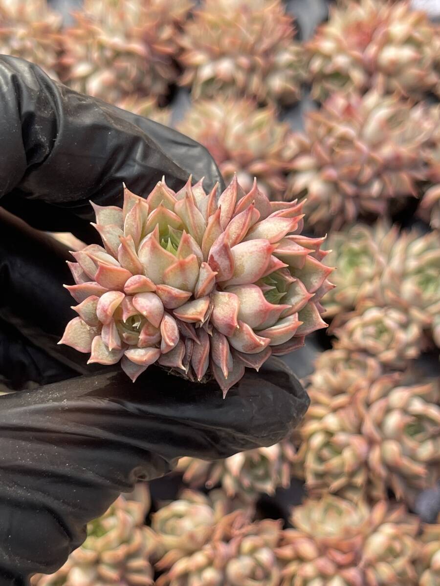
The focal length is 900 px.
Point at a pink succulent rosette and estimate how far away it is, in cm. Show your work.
Position in the image: (196, 283)
Opposite edges: (74, 297), (329, 269)
Apparent size = √((329 − 74)² + (297 − 269)²) = 257 px
Physical size ≈ 5.9 cm
Depth = focal length × physical size ÷ apparent size = 900 × 5.9 ÷ 257 = 20.7 cm
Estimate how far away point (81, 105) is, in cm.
25.8
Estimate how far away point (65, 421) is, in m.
0.233
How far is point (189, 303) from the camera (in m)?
0.205
